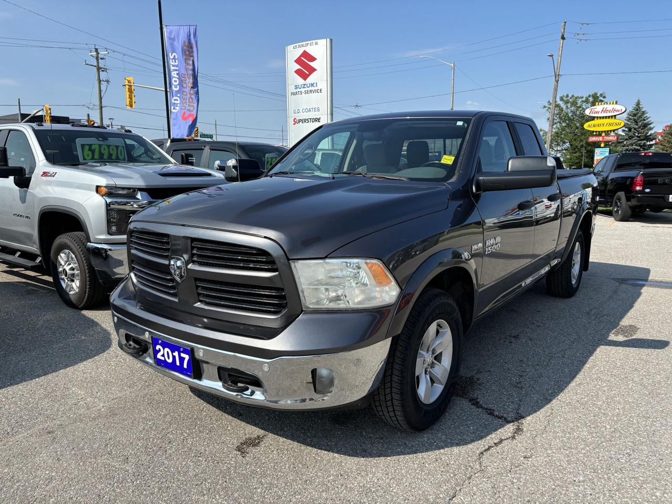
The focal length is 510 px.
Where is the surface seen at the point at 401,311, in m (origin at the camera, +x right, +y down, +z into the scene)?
(0.31, 0.28, 2.36)

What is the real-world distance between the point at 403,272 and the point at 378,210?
351 mm

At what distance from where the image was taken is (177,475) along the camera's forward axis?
7.96ft

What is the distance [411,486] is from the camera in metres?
2.34

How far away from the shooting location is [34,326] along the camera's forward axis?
14.8ft

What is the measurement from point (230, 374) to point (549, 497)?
1538 millimetres

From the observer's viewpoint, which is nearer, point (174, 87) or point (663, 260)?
point (663, 260)

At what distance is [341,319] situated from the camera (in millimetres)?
2223

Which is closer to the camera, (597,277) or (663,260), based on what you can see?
(597,277)

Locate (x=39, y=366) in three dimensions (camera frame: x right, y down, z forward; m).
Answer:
(-2.17, 0.84, 3.70)

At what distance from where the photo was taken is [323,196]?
2775 millimetres

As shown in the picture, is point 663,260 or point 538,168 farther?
point 663,260

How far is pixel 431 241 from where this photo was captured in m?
2.65

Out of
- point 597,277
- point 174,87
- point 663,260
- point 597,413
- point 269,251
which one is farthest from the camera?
point 174,87

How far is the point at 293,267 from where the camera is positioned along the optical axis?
2.24m

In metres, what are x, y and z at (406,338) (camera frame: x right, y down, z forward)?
(0.34, 0.42, 2.45)

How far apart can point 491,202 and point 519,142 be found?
1.29 meters

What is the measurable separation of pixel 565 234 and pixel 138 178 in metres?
4.14

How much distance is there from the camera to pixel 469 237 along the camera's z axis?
3.01 metres

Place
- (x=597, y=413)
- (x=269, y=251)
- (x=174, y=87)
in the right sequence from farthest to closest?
(x=174, y=87)
(x=597, y=413)
(x=269, y=251)

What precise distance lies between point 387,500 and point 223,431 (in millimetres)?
1030

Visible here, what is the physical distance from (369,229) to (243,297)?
2.21 feet

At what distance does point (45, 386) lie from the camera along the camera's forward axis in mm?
3396
